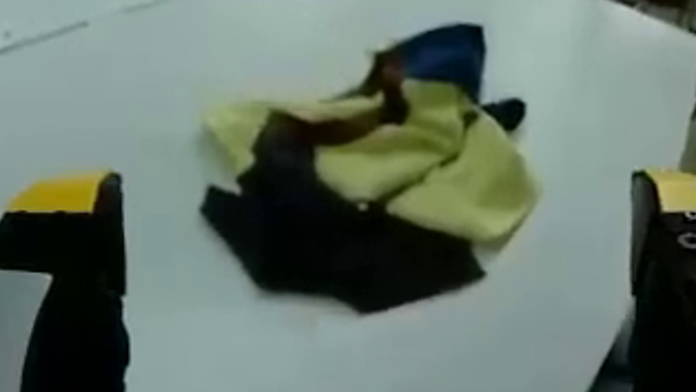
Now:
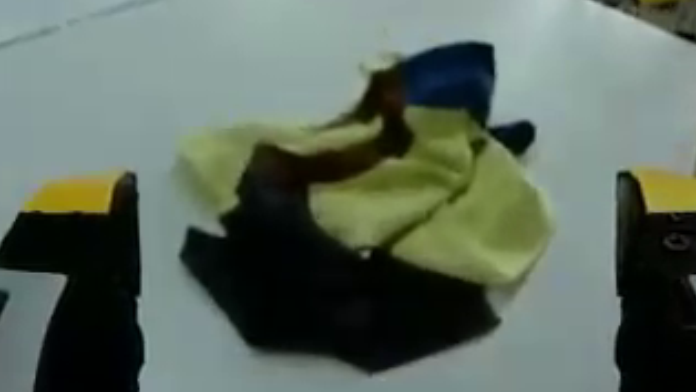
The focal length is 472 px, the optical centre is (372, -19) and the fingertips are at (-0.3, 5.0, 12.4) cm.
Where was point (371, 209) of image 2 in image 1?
[370, 168]
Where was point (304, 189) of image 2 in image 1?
[311, 150]
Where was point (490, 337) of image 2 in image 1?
[477, 287]
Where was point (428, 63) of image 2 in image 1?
[424, 43]
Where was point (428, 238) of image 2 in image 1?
[421, 197]
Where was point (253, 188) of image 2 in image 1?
[267, 149]
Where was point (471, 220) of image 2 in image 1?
[461, 183]
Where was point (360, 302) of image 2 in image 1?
[357, 251]
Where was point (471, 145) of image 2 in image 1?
[462, 116]
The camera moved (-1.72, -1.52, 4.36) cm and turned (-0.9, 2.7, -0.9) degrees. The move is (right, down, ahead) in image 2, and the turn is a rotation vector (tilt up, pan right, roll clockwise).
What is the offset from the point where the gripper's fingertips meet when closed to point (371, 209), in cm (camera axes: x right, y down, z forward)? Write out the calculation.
Match in image 1: (370, 168)
Lens distortion: too large to triangulate
Depth ≈ 26.4 cm
Right of the camera ≈ -0.1 cm
Down from the camera ≈ 13.9 cm
Offset = (right, down, depth) - fingertips = (-0.1, 13.9, 26.4) - (-0.3, 5.0, 12.4) = (0.2, 8.9, 14.0) cm
Is that point where the fingertips would close? no
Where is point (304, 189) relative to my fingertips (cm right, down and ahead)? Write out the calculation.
Match in image 1: (311, 150)
Lens distortion: too large to triangulate
Depth ≈ 26.7 cm
Right of the camera ≈ -4.2 cm
Down from the camera ≈ 12.7 cm
Offset = (right, down, depth) - fingertips = (-4.2, 12.7, 26.7) - (-0.3, 5.0, 12.4) = (-3.9, 7.7, 14.3) cm
Is that point where the fingertips would close? no
